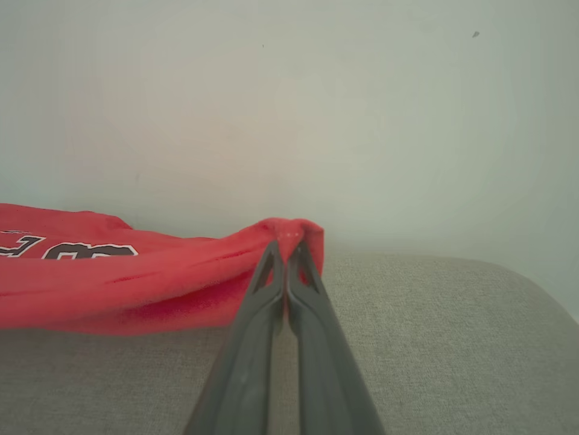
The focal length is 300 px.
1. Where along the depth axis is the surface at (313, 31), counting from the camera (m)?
0.309 m
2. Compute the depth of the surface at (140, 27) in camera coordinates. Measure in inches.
12.3 in
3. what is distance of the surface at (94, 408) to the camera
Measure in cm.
15.3 cm
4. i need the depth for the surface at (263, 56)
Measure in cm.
32.3 cm
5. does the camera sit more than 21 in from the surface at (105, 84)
No
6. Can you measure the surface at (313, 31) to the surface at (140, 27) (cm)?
17.7 cm
